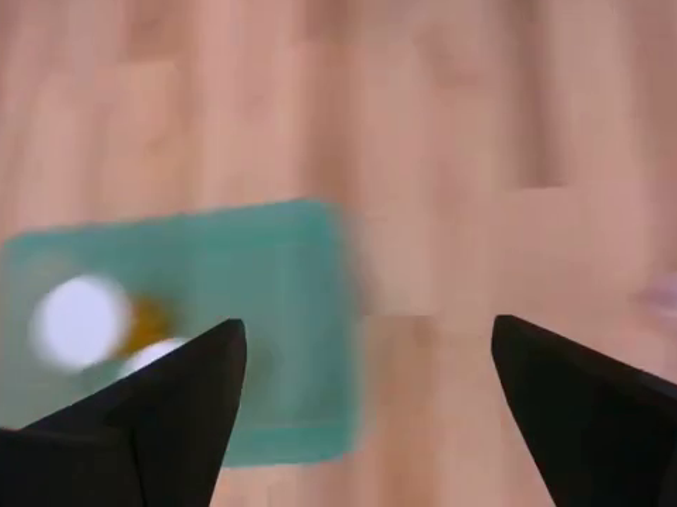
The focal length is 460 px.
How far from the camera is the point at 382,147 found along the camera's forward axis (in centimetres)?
30.4

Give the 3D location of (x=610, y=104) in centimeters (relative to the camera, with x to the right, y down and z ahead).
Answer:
(17.6, -9.6, 30.0)

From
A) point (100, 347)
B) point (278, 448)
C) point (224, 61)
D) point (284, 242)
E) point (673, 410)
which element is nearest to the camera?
point (673, 410)

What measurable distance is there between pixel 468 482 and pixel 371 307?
0.373 ft

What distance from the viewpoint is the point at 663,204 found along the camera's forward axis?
285 millimetres

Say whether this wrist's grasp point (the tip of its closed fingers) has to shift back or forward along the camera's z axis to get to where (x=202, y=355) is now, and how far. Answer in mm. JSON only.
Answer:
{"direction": "back", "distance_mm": 27}

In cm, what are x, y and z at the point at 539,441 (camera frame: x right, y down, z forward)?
(3.8, 3.6, 8.7)

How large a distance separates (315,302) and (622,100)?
9.37 inches

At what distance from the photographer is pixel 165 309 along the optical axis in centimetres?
29.0

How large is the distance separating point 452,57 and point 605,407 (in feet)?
0.965

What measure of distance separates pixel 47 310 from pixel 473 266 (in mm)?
240

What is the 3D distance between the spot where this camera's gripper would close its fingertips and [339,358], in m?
0.174

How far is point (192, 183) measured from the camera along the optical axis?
0.307m

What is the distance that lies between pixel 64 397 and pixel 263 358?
13.1cm

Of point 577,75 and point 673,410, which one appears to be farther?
point 577,75

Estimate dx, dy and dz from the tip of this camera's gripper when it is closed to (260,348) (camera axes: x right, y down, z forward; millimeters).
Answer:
(-56, 39, 173)

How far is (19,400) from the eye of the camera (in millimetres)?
285

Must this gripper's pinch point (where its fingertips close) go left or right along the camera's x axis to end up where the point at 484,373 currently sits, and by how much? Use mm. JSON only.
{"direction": "right", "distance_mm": 79}

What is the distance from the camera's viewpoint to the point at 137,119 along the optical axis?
1.049 feet

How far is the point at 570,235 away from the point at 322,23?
222mm

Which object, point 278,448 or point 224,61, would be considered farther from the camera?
point 224,61

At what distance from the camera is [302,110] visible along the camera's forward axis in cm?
31.3

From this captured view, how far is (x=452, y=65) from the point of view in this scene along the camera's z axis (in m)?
0.313

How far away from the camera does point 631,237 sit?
28.2 centimetres

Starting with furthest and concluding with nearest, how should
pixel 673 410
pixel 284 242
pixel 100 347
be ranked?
pixel 284 242
pixel 100 347
pixel 673 410

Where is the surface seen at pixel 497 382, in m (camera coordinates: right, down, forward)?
(0.093, 0.076, 0.270)

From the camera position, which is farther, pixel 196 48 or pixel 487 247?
pixel 196 48
